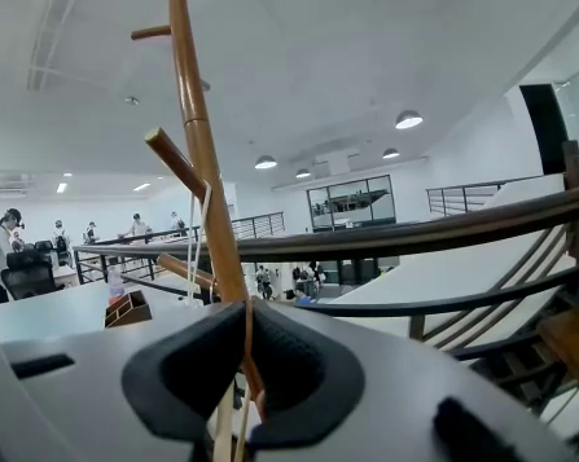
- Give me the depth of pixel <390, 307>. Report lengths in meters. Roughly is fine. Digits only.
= 0.5
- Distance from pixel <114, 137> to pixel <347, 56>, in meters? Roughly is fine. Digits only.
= 4.8
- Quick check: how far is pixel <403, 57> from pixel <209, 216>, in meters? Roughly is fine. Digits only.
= 4.3
